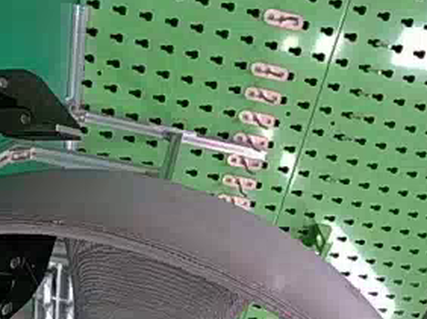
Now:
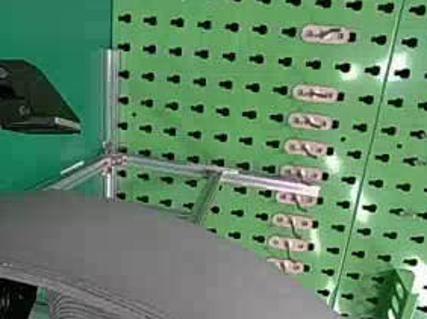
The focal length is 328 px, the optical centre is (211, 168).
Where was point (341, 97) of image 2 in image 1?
[291, 77]
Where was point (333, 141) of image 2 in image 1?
[280, 115]
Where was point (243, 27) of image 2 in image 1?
[212, 2]
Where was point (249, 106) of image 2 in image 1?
[211, 77]
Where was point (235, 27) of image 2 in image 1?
[205, 1]
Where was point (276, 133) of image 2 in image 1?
[233, 103]
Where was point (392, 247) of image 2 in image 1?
[317, 206]
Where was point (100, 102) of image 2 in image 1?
[67, 58]
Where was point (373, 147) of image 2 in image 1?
[312, 122]
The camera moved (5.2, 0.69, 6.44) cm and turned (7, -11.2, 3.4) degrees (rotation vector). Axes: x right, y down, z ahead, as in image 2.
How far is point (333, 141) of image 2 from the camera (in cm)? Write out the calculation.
In image 1: (280, 115)
Lens distortion: small
Without the rotation = (280, 115) rotated by (-7, 11.2, -3.4) degrees = (347, 147)
Disparity in x = 347 - 333 = 14 px
Pixels from centre = 347 - 211 = 136 px
Depth = (focal length * move right - pixels from centre * move ahead) / disparity = (328 * 5.2 - 136 * 6.44) / 14 = (1705.6 - 875.84) / 14 = 829.76 / 14 = 59.3 cm
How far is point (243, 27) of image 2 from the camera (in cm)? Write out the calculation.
In image 1: (212, 2)
Lens distortion: small
Without the rotation = (212, 2) rotated by (-7, 11.2, -3.4) degrees = (267, 46)
Disparity in x = 267 - 243 = 24 px
Pixels from centre = 267 - 211 = 56 px
Depth = (focal length * move right - pixels from centre * move ahead) / disparity = (328 * 5.2 - 56 * 6.44) / 24 = (1705.6 - 360.64) / 24 = 1344.96 / 24 = 56.0 cm
